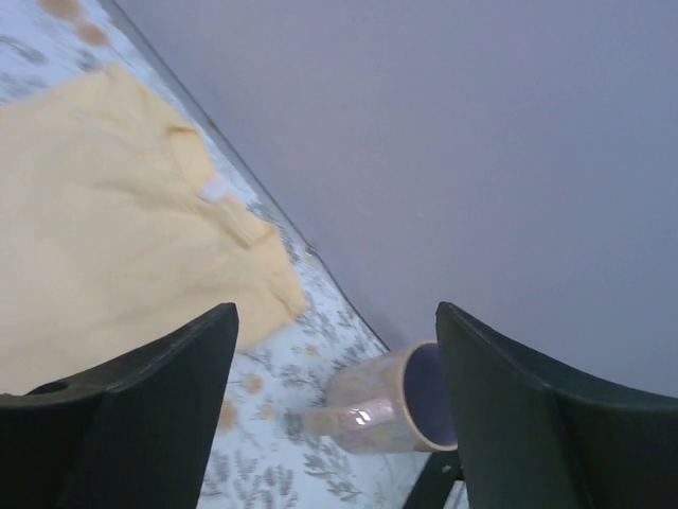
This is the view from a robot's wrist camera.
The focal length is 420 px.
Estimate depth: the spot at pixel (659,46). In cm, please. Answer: approx. 24.4 cm
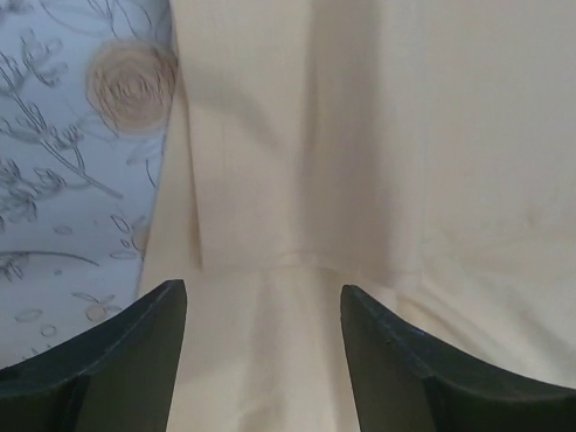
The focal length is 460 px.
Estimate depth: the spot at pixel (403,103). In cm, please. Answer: approx. 17.4 cm
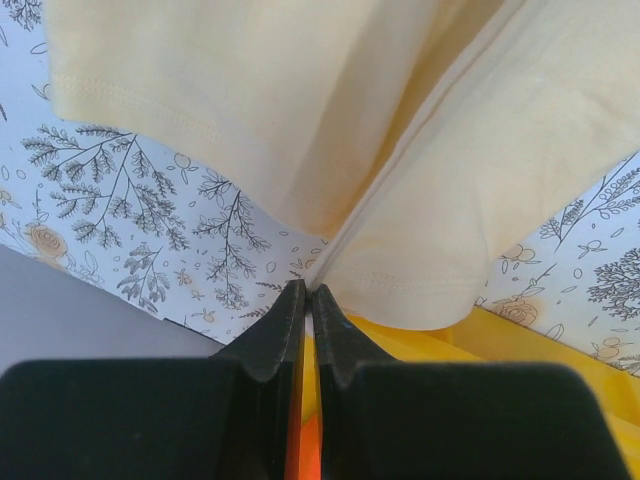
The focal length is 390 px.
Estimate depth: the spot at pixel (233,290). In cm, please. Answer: approx. 26.6 cm
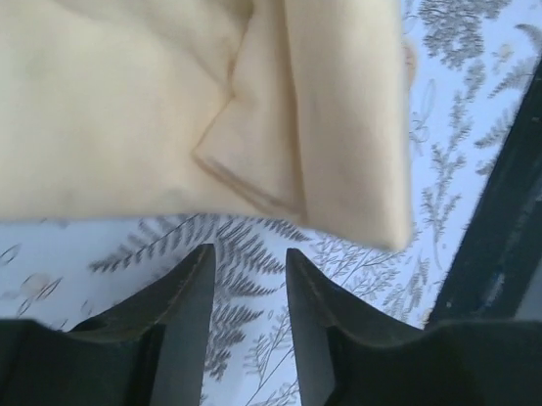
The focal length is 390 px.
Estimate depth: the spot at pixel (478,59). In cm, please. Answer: approx. 22.6 cm
